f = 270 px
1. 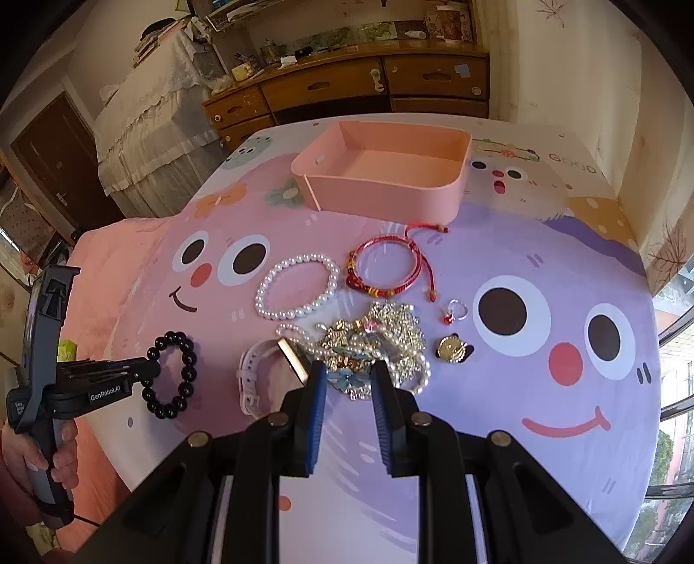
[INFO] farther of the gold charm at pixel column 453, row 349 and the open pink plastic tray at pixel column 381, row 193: the open pink plastic tray
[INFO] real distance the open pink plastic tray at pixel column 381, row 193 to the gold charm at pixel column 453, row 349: 6 inches
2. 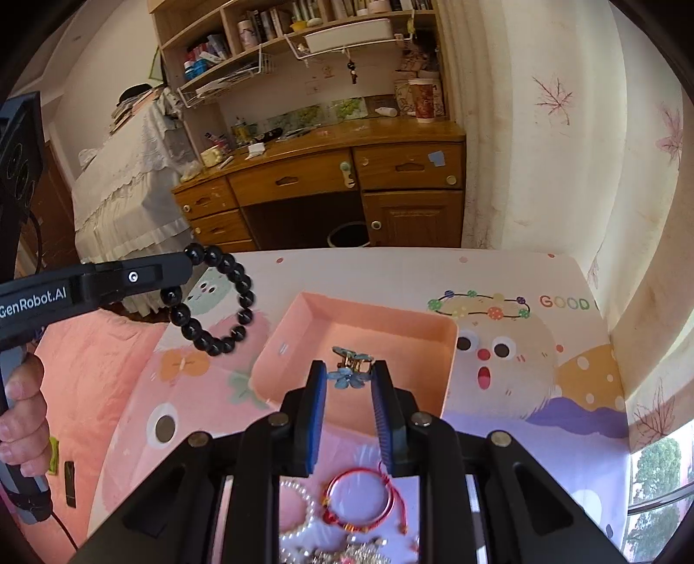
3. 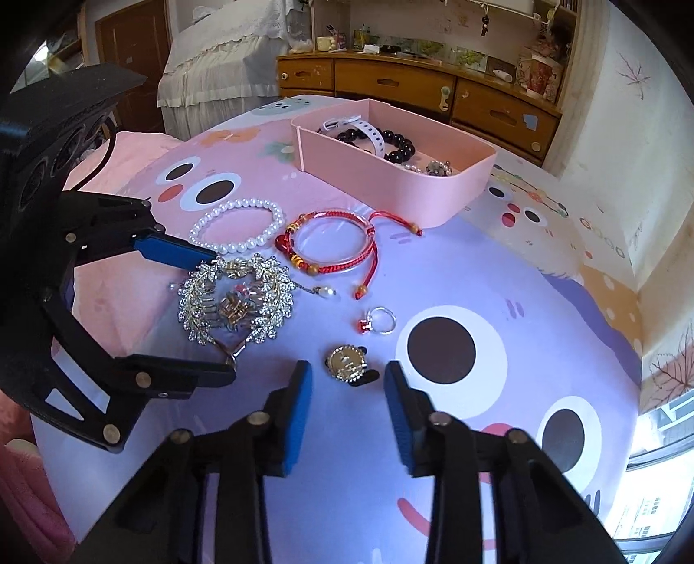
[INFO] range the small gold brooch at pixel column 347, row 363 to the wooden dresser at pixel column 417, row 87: 37 inches
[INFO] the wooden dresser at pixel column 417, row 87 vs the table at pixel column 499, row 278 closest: the table
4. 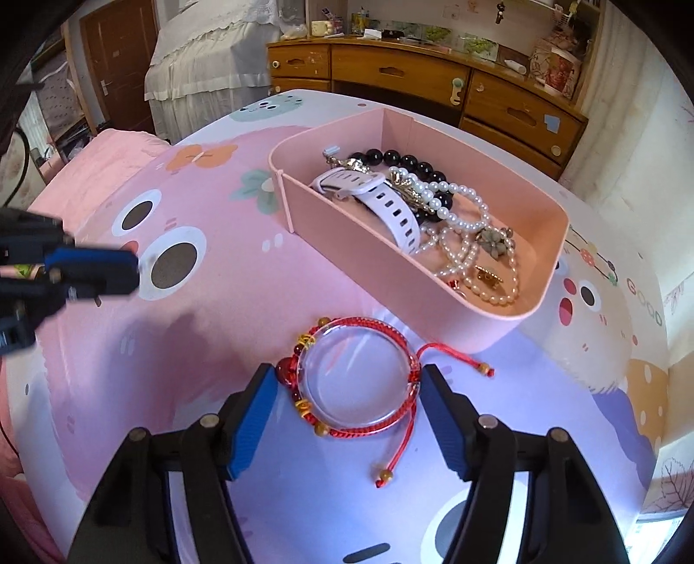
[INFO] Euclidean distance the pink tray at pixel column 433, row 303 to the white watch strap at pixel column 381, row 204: 2 inches
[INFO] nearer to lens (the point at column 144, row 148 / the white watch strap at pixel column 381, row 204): the white watch strap at pixel column 381, row 204
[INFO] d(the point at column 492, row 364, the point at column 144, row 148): 40 inches
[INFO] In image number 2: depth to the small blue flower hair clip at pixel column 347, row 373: 5 inches
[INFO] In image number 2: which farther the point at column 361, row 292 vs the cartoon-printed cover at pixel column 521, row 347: the point at column 361, row 292
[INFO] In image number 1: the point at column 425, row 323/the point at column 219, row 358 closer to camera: the point at column 425, row 323
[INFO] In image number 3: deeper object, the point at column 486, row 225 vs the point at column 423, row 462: the point at column 486, row 225
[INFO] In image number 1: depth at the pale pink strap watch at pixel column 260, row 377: 8 inches
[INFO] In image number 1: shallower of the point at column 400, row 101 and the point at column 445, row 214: the point at column 445, row 214
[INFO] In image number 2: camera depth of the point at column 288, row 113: 43 inches
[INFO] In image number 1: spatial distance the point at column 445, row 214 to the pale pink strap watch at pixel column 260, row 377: 8 inches
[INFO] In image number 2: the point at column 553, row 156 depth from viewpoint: 9 inches
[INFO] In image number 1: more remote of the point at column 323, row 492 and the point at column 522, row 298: the point at column 522, row 298
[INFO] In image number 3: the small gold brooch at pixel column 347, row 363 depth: 5 inches
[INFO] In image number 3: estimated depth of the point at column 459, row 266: 7 inches
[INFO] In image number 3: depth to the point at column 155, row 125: 81 inches
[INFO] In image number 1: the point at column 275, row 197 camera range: 12 inches
